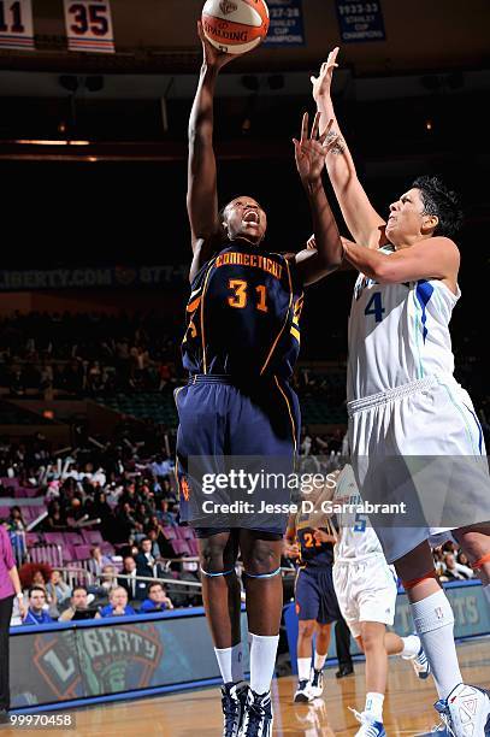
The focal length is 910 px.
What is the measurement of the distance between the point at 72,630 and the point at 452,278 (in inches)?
224

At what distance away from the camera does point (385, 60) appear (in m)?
23.6

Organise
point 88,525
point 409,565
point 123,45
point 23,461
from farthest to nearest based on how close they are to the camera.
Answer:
1. point 123,45
2. point 23,461
3. point 88,525
4. point 409,565

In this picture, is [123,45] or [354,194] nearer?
[354,194]

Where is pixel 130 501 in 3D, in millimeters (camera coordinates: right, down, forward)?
(-1991, 2316, 15898)

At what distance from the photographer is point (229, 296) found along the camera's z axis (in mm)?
4270

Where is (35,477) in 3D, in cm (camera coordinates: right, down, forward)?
(-399, 207, 1738)

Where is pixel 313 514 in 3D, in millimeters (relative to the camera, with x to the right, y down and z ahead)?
(685, 1460, 9117)

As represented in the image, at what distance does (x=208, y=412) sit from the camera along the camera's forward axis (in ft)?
13.7

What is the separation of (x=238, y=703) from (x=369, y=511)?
1041mm

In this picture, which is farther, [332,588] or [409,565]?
[332,588]

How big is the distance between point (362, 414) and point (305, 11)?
2080 cm

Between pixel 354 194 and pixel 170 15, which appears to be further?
pixel 170 15

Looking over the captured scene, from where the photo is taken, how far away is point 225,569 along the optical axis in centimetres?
411

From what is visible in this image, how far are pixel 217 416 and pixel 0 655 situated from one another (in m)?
4.67

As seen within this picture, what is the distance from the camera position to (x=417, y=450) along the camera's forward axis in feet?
13.4

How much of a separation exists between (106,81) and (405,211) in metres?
20.6

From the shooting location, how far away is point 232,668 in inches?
160

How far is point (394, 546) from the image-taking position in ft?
13.3

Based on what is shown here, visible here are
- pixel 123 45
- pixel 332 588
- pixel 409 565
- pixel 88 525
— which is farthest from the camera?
pixel 123 45

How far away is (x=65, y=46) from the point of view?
20828 mm

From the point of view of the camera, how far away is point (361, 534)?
7.55 meters

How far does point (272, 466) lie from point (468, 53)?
21.8 metres
